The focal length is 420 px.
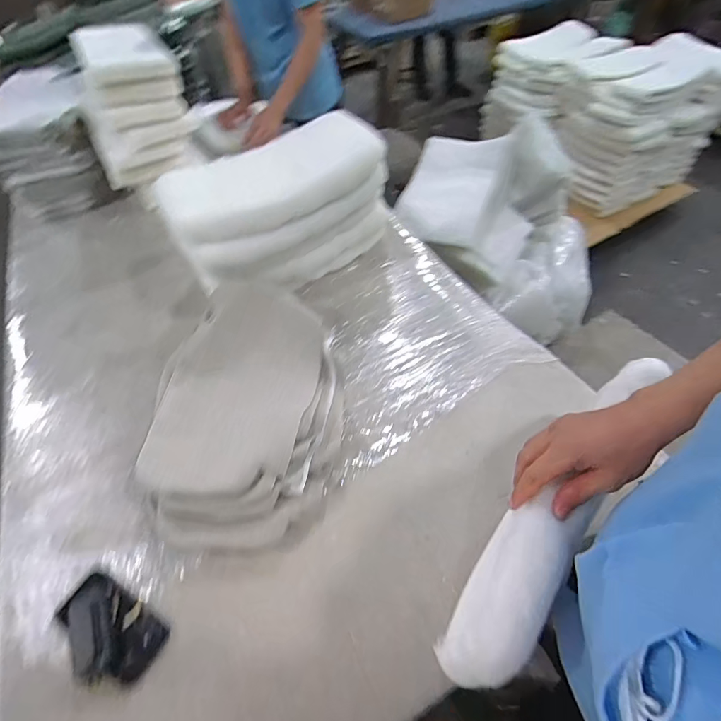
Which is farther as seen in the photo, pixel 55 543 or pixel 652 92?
pixel 652 92

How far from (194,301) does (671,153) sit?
7.228 feet

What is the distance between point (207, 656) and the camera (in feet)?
1.80

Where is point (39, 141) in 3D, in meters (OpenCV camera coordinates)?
(-0.846, -0.577, 1.111)

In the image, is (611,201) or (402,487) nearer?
(402,487)

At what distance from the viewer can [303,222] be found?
886 mm

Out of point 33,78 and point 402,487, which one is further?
point 33,78

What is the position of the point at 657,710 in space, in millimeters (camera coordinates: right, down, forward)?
(158, 186, 224)

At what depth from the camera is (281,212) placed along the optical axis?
866 mm

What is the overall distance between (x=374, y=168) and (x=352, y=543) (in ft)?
2.46

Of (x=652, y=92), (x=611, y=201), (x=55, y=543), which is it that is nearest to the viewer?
(x=55, y=543)

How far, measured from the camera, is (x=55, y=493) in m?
0.73

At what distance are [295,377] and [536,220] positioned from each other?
1.31 m

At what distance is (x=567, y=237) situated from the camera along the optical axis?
182.7cm

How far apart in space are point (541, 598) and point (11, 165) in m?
1.53

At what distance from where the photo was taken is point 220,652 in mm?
552

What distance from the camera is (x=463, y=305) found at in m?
0.96

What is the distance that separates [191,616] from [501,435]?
0.55m

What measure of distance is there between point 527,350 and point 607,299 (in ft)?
4.46

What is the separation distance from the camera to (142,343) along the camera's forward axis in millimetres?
916

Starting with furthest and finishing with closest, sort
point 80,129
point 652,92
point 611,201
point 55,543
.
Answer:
1. point 611,201
2. point 652,92
3. point 80,129
4. point 55,543

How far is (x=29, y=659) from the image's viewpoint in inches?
22.55

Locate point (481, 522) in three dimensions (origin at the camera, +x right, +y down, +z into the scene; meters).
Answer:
(0.186, 0.248, 0.645)
